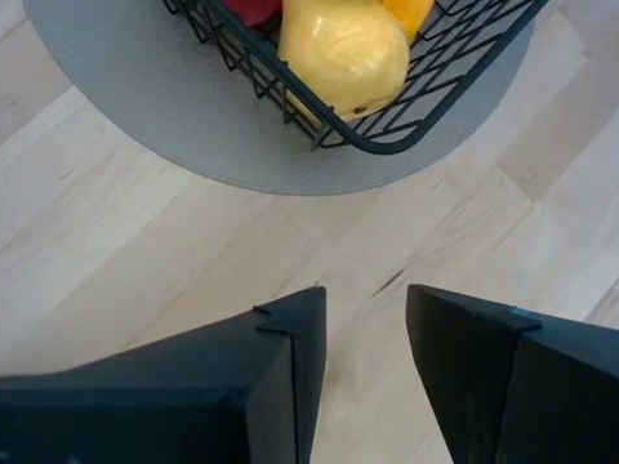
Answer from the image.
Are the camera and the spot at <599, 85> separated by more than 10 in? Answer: Yep
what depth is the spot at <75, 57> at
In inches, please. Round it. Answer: The depth is 10 in.
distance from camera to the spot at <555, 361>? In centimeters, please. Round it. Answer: 5 cm.
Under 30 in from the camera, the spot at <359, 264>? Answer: Yep
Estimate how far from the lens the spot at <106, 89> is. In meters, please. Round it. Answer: 0.25 m.
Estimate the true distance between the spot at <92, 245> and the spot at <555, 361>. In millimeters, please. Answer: Looks like 252 mm.
